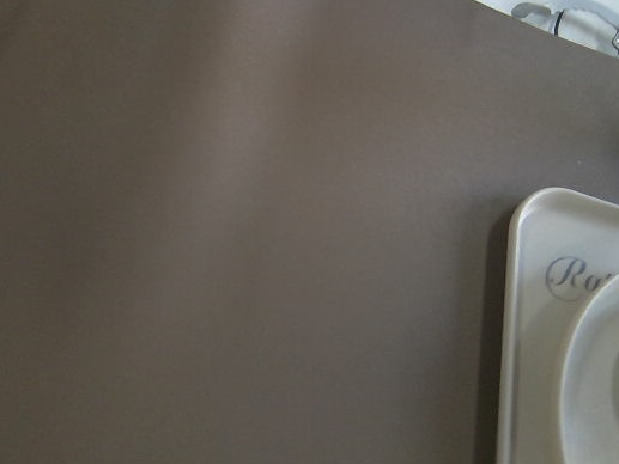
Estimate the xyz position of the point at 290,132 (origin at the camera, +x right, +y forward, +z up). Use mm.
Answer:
(-10, 285, 51)

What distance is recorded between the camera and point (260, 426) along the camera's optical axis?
0.24 m

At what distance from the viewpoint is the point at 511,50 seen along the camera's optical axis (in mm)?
352

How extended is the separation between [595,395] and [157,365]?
0.23 meters

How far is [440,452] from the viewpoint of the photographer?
0.27 m

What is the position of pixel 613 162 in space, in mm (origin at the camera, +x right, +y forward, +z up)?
(194, 355, 45)

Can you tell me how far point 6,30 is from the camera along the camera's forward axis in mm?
251

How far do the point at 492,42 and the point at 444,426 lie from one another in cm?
23.3

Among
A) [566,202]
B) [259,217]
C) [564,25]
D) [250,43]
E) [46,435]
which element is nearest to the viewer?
[46,435]

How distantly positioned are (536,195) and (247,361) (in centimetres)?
18.7

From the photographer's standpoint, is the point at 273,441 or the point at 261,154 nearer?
the point at 273,441

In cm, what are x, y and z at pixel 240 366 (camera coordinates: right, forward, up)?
(-3.1, 24.7, -5.9)

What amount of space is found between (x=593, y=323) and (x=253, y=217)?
19.9 cm

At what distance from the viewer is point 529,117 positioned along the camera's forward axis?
0.34 m

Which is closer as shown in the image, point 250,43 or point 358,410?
point 358,410

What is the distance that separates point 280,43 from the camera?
29.7cm

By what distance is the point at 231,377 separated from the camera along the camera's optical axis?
0.802 ft

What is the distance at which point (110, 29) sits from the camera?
0.879 feet

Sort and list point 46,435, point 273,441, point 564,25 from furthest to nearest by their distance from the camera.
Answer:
point 564,25, point 273,441, point 46,435

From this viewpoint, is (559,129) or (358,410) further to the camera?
(559,129)

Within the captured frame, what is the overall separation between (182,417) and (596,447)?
0.21m

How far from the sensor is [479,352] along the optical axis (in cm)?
28.6

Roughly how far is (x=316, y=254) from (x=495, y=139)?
0.14 meters
